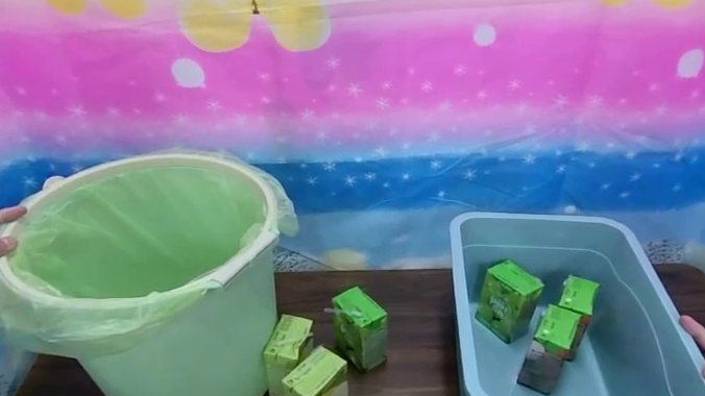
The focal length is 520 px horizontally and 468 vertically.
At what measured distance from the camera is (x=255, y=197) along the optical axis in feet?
1.887

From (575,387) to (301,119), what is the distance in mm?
522

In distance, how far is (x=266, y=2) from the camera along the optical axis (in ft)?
1.957

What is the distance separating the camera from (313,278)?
83.0 centimetres

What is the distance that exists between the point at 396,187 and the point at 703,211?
1.629ft

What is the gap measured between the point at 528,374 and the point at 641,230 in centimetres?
36.0

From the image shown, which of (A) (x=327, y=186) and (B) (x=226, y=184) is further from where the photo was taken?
(A) (x=327, y=186)

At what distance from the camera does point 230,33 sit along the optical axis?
0.612m

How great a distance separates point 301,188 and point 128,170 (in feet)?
0.797

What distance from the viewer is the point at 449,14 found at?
2.099 feet

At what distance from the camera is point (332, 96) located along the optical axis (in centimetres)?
67.4

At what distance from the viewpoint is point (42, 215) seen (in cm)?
53.4

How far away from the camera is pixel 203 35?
0.614 meters

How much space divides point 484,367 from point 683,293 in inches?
15.34

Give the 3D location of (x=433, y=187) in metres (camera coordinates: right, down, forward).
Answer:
(0.119, -0.017, 0.772)

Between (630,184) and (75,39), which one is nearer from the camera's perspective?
(75,39)

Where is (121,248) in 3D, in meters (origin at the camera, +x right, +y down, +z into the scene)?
(-0.281, 0.069, 0.631)

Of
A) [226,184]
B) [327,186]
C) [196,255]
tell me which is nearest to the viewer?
[226,184]

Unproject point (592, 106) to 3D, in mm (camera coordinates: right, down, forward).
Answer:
(324, -137, 716)

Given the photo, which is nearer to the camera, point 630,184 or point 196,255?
point 196,255

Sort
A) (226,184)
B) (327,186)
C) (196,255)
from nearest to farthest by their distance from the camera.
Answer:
(226,184), (196,255), (327,186)

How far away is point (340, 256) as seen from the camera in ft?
2.727

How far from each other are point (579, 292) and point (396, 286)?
0.277 m
